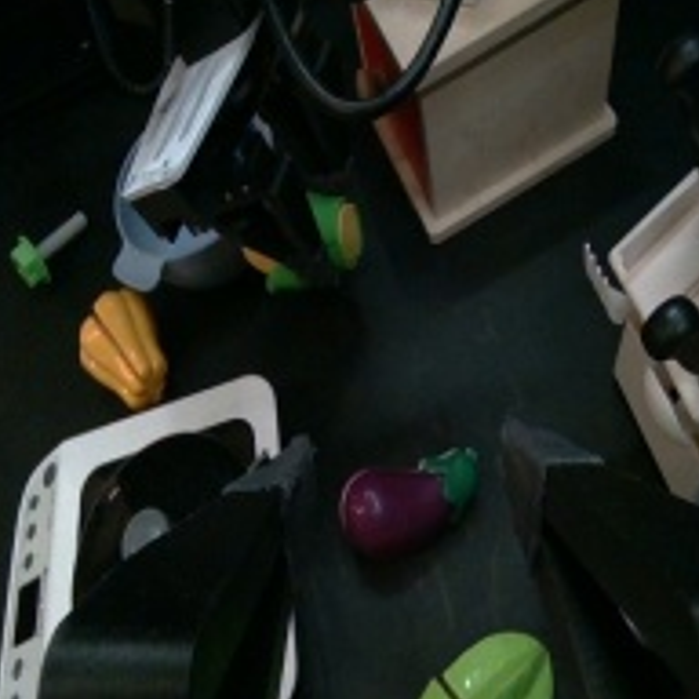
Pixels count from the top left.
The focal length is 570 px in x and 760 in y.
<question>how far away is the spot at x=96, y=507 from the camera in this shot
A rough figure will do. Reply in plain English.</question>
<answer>384 millimeters, roughly.</answer>
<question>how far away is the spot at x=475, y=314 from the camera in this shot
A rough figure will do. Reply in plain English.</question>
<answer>403 millimeters, roughly.</answer>
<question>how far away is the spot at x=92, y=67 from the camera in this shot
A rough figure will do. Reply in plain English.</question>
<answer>633 millimeters, roughly.</answer>
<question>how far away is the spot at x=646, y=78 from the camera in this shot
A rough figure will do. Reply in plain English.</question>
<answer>453 millimeters, roughly.</answer>
